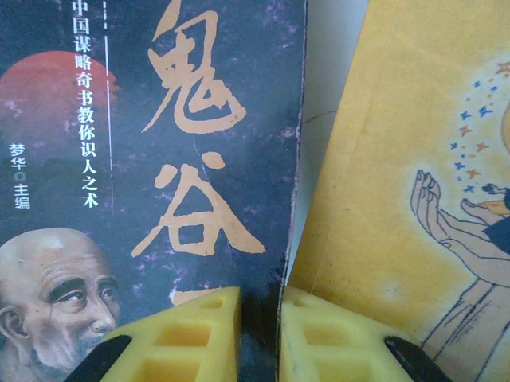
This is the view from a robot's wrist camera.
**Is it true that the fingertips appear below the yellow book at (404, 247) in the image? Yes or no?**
yes

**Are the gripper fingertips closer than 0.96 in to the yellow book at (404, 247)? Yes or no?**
no

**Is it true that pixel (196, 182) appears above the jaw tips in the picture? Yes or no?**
yes

